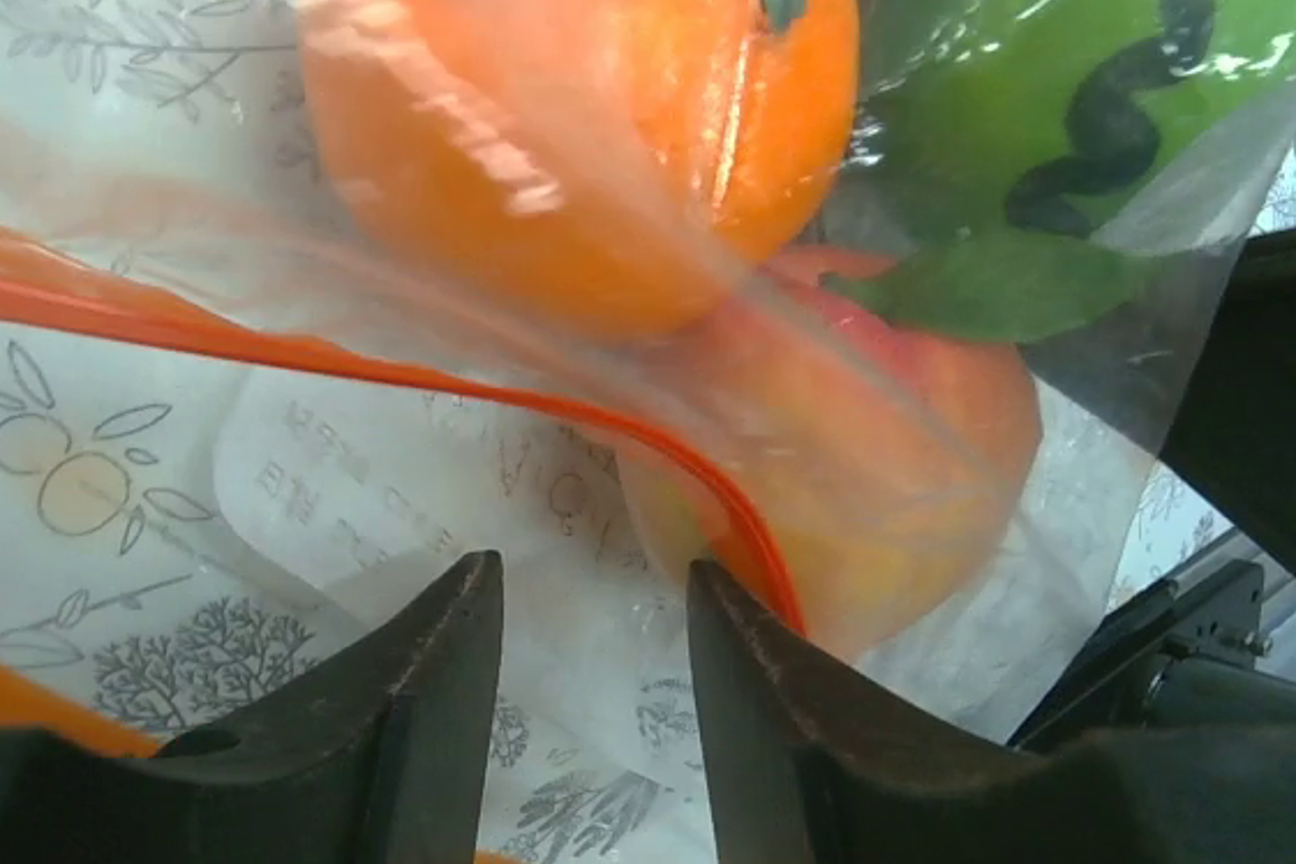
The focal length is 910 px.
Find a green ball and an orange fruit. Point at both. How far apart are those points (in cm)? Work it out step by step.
Green ball: at (1052, 47), depth ≈ 14.3 cm
Orange fruit: at (555, 93), depth ≈ 10.1 cm
Gap in the image plane ≈ 8.1 cm
Depth gap = 14.3 - 10.1 = 4.2 cm
Straight-line distance = √(gap in the image plane² + depth gap²) = √(8.1² + 4.2²) = 9.1 cm
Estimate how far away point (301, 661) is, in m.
0.156
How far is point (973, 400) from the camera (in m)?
0.139
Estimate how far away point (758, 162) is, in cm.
11.0
